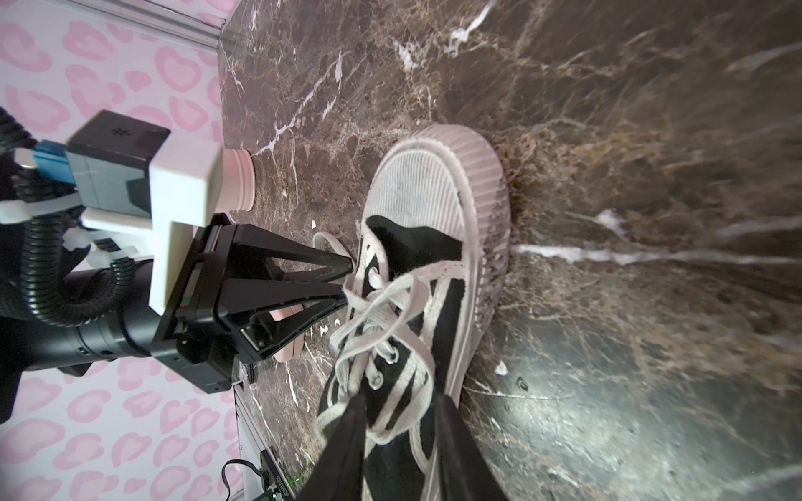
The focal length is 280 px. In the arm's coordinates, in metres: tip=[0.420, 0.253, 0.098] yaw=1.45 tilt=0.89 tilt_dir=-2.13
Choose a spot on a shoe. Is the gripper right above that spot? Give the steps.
Shoe: at (421, 287)
Spot straight below the gripper: (514, 337)
Gap right in the picture ≈ -0.025 m
Gap up in the picture ≈ 0.029 m
Picture right, in the arm's axes = (cos(yaw), sin(yaw)) = (cos(1.45), sin(1.45)) = (0.121, 0.993)
Picture up, in the arm's axes = (-sin(yaw), cos(yaw)) = (-0.993, 0.121)
Move = gap right × picture right + gap up × picture up = -0.025 × (0.121, 0.993) + 0.029 × (-0.993, 0.121) = (-0.032, -0.021) m
Target = tip + move = (0.420, 0.253) + (-0.032, -0.021) = (0.388, 0.232) m
Distance to move = √((-0.032)² + (-0.021)²) = 0.038 m
Lined up (within 0.02 m)? 0.038 ≥ 0.02, so no
